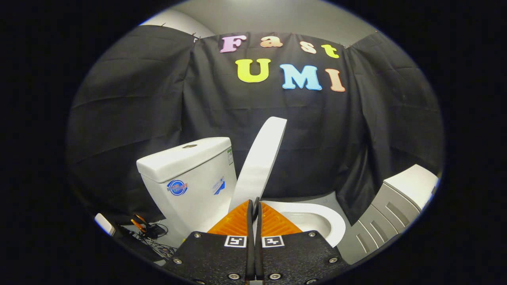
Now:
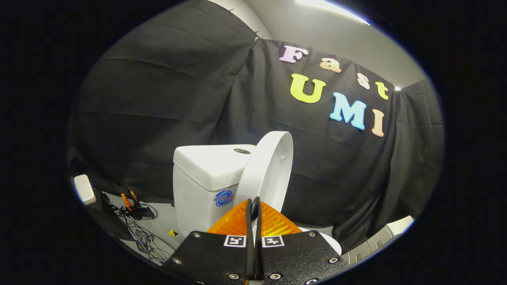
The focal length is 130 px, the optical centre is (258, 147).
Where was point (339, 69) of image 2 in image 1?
[280, 43]
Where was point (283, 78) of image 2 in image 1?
[228, 67]
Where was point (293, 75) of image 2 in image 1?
[237, 62]
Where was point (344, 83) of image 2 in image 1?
[289, 54]
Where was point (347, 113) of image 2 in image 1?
[299, 80]
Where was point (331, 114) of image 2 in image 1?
[283, 85]
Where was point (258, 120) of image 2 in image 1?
[216, 114]
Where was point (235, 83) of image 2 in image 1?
[185, 88]
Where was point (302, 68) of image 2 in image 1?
[244, 52]
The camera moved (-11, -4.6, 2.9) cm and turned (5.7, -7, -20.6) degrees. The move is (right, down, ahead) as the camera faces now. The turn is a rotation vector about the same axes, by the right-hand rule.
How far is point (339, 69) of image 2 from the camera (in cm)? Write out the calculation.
Match in image 1: (280, 43)
Lens distortion: too large to triangulate
Estimated depth: about 99.8 cm
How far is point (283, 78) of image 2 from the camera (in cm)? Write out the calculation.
Match in image 1: (228, 67)
Lens distortion: too large to triangulate
Estimated depth: about 109.2 cm
